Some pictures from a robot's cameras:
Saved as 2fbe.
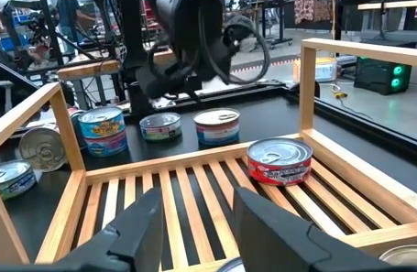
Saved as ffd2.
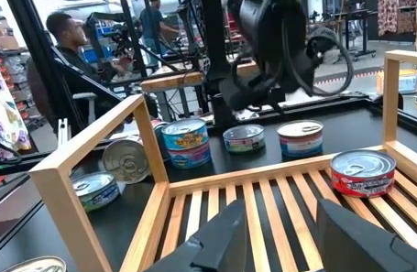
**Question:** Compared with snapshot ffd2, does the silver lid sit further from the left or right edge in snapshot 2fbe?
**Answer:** right

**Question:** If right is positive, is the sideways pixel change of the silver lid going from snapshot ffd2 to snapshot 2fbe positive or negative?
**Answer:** negative

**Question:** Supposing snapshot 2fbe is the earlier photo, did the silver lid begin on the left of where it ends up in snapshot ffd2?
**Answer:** yes

